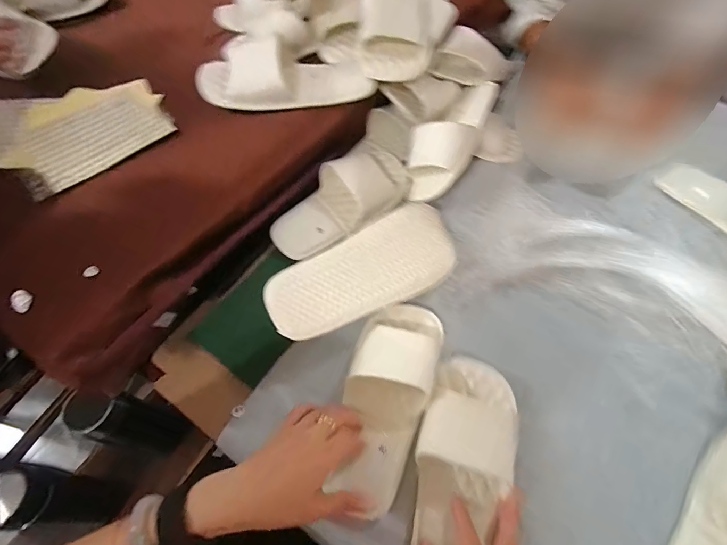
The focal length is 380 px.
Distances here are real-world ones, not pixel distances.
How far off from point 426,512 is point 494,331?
222 mm

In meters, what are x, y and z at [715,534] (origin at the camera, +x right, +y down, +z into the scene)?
(0.338, 0.252, 0.366)

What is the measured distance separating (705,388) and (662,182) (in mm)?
332

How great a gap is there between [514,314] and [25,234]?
2.146 ft

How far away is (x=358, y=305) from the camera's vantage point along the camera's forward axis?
45.5cm

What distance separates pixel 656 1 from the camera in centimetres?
71.0

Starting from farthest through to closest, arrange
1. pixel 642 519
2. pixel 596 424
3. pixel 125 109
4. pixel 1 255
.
pixel 125 109 > pixel 1 255 > pixel 596 424 > pixel 642 519

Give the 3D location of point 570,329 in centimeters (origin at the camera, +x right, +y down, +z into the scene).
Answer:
(26.0, 7.2, 47.7)

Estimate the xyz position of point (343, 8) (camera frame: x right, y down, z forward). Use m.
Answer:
(-0.032, -0.427, 0.616)

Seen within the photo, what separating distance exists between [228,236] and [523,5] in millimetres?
788

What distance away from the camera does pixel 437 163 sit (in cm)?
56.8

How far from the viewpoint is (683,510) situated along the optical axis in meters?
0.381

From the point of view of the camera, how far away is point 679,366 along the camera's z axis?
44.8cm

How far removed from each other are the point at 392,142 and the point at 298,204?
8.83 inches

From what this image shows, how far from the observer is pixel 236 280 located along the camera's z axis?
1.771ft

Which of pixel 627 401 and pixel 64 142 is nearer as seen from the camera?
pixel 627 401

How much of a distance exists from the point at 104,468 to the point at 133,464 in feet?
0.143

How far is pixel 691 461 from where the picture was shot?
0.401m

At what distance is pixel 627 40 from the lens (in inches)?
29.81

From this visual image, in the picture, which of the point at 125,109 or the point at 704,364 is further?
the point at 125,109

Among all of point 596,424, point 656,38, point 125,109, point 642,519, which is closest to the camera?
point 642,519

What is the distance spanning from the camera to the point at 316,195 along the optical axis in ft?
1.916

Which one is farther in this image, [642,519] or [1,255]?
[1,255]
